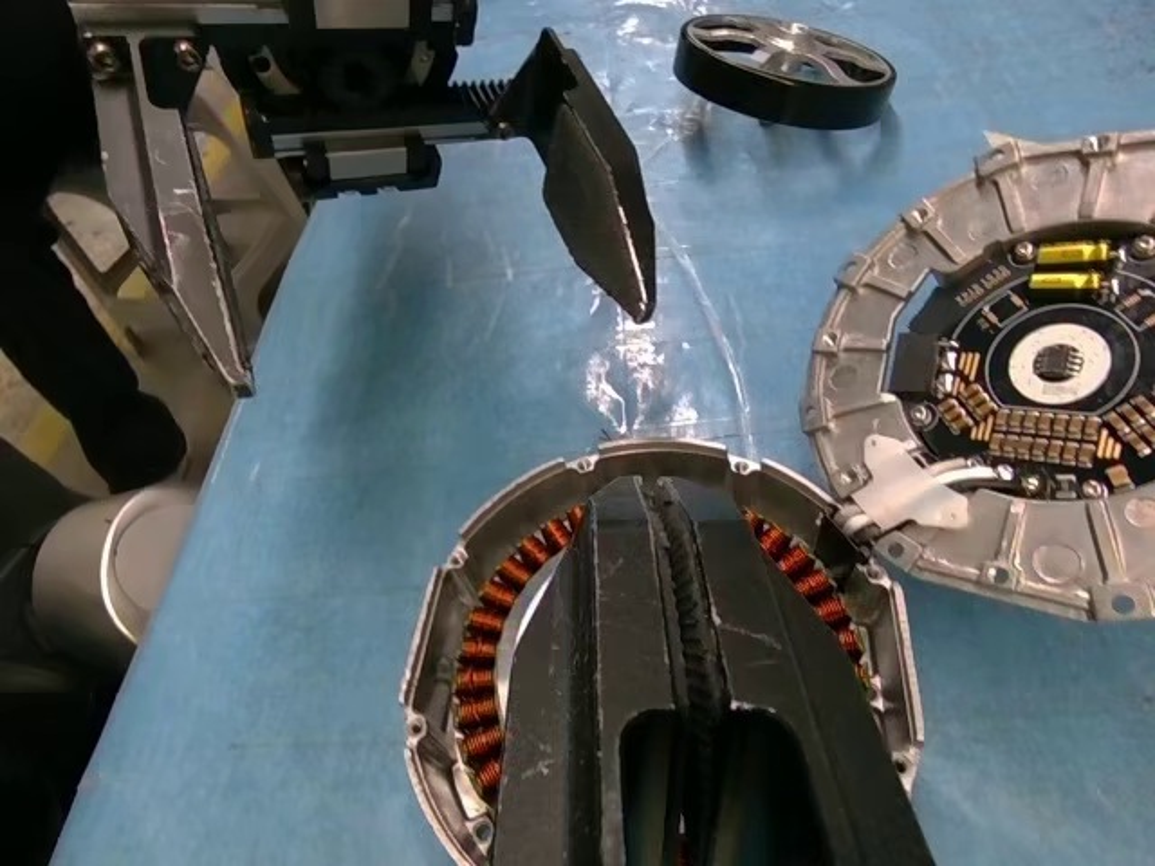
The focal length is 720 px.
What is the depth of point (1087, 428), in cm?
12.3
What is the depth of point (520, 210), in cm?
26.8
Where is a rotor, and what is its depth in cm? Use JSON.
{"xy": [785, 69], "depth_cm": 25.9}
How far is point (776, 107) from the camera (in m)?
0.253
